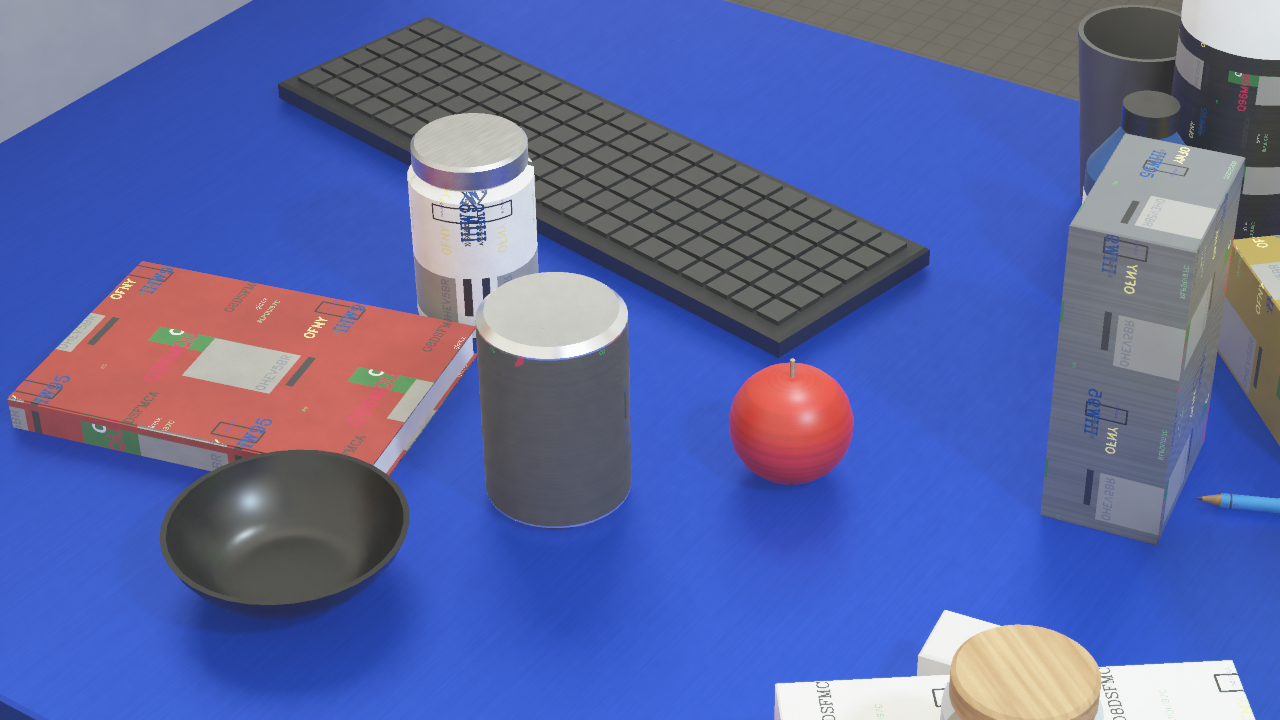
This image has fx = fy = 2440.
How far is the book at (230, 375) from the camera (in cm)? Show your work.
Actual size ≈ 21.0 cm
Edges: (61, 343), (432, 415)
Size in pixels = √((432 - 61)² + (415 - 343)²) = 378 px
Depth = focal length × actual size / size in pixels = 2440 × 21.0 / 378 = 135.6 cm
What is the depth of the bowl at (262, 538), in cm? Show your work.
Actual size ≈ 11.8 cm
Edges: (163, 555), (409, 514)
Size in pixels = √((409 - 163)² + (555 - 514)²) = 249 px
Depth = focal length × actual size / size in pixels = 2440 × 11.8 / 249 = 115.6 cm
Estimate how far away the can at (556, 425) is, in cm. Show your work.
Actual size ≈ 12.7 cm
Edges: (549, 272), (562, 528)
Size in pixels = √((562 - 549)² + (528 - 272)²) = 256 px
Depth = focal length × actual size / size in pixels = 2440 × 12.7 / 256 = 121.0 cm
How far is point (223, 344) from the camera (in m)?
1.322
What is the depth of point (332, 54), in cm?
164.0
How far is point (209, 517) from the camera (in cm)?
120.0
